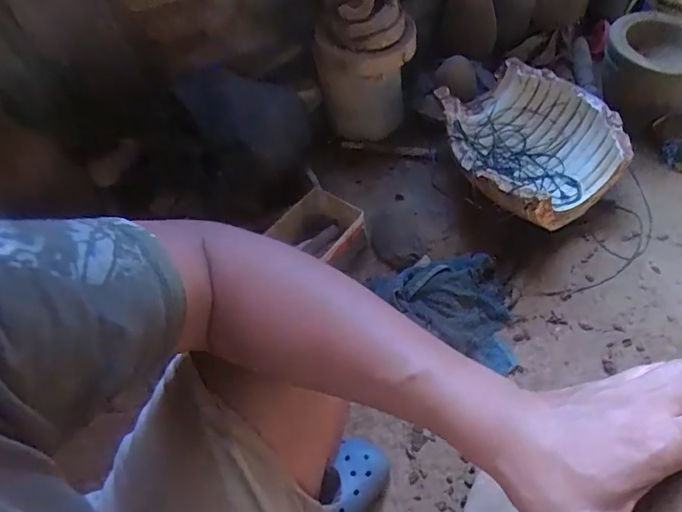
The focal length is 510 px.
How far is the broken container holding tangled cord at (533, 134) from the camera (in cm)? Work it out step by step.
Edge pixels: (441, 87), (594, 204)
True size: about 39.1 cm
Size in the image = sqrt((594 - 441)^2 + (204 - 87)^2) = 193 px
Distance from the camera = focal length * true size / size in the image = 510 * 39.1 / 193 = 103.3 cm
